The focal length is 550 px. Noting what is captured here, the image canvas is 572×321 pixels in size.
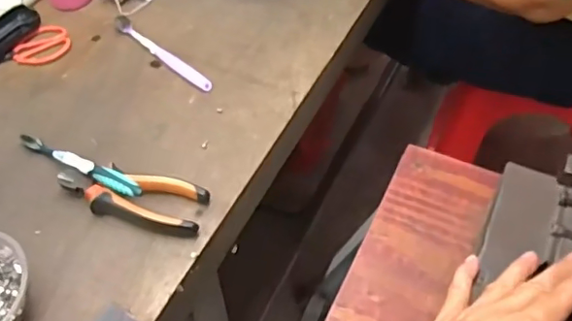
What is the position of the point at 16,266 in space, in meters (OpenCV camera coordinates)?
(-0.237, 0.092, 0.459)

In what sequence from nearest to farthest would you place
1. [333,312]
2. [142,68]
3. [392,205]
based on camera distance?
[333,312] < [392,205] < [142,68]

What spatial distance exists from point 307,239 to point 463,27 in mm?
513

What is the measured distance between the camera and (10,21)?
2.237 ft

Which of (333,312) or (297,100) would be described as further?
(297,100)

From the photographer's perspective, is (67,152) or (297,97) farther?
(297,97)

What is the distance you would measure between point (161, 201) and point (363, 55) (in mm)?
1182

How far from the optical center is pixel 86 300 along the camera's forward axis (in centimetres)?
47.5

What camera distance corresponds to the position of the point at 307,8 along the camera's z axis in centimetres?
70.6

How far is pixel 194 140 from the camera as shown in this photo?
0.583 m

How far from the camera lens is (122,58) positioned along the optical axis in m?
0.655

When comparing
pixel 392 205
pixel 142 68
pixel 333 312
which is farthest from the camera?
pixel 142 68

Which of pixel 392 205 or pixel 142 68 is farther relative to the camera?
pixel 142 68

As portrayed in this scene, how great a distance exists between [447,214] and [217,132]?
247mm

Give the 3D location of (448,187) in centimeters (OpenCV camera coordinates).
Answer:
(16.2, 2.5, 59.1)

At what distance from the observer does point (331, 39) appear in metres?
0.674

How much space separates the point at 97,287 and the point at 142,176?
0.353ft

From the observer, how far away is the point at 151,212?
50.6cm

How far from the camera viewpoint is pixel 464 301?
42.0 centimetres

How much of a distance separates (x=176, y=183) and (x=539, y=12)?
496 millimetres

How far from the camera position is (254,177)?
22.22 inches

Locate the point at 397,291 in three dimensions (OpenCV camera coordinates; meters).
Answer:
(0.097, 0.117, 0.525)

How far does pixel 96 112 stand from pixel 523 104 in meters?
0.777
